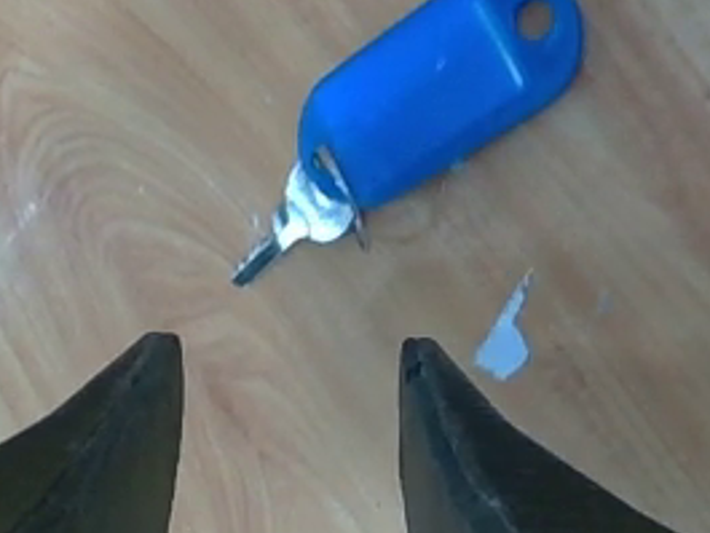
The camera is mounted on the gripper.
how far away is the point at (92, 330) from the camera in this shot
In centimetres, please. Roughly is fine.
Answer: Around 21 cm.
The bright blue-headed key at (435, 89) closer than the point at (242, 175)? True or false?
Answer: True
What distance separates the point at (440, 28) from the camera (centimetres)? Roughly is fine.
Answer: I'd say 15 cm.
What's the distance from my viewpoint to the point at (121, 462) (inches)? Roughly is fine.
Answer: Somewhere near 4 in.
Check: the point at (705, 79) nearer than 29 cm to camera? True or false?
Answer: True
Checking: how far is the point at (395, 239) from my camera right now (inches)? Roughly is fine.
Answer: It's roughly 6 in from the lens.
